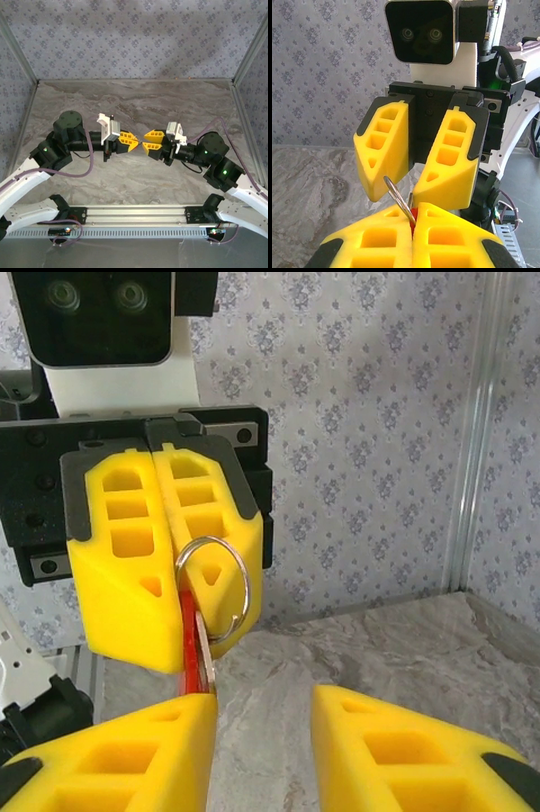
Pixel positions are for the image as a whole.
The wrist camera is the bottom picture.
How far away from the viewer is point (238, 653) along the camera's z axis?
2.387 ft

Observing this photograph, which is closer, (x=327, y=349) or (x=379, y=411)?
(x=327, y=349)

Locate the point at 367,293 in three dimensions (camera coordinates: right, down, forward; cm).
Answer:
(15.7, -40.0, 70.8)

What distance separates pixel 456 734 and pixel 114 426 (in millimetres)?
131

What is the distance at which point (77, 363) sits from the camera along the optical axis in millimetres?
136

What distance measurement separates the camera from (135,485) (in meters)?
0.13

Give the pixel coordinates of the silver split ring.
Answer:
(213, 587)

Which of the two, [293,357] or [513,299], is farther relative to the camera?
[513,299]

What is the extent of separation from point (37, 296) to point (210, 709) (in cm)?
11.9

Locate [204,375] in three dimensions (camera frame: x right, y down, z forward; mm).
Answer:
(-101, -255, 670)

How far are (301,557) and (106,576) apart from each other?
2.448 ft

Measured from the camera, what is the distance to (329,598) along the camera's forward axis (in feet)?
2.94

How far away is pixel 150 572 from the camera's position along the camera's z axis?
0.10m

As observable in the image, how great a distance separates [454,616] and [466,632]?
52 mm

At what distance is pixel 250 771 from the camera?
20.23 inches

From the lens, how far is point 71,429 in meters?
0.14

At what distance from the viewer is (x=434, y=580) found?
3.172ft
